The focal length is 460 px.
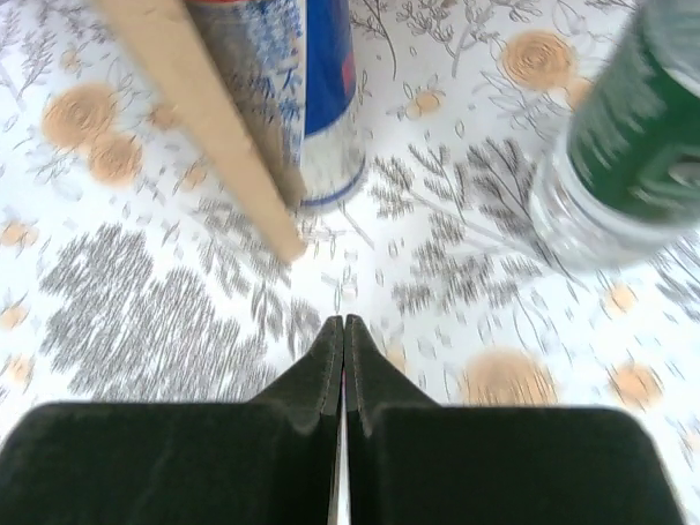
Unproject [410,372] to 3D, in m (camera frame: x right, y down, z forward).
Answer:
(0.027, 0.049, 0.204)

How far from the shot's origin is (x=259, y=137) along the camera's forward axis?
168mm

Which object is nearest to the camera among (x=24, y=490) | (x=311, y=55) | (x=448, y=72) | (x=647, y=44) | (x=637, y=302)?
(x=24, y=490)

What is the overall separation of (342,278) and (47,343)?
0.496 feet

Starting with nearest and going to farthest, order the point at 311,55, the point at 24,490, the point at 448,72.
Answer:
the point at 24,490 < the point at 311,55 < the point at 448,72

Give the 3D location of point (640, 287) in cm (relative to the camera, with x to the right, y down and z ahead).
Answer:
(13.3, 1.2, 20.6)

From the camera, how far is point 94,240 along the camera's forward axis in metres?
0.240

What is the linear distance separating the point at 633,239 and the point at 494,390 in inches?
3.27

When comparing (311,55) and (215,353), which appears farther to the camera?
(215,353)

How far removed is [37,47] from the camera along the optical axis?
28.8cm

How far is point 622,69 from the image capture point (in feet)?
0.408

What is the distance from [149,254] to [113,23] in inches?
6.53

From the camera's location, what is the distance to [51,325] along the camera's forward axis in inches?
8.94

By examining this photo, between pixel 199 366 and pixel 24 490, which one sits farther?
pixel 199 366

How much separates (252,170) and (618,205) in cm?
12.2

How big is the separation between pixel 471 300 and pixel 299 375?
0.135 meters

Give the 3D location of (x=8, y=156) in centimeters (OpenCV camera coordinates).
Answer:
(-20.0, -6.2, 26.3)

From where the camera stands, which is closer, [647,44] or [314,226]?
[647,44]

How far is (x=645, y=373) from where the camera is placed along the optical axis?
0.195 m

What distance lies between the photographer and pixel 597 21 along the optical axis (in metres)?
0.255

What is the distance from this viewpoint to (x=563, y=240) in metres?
0.192

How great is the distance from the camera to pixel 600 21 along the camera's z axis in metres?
0.255

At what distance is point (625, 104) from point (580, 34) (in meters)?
0.162
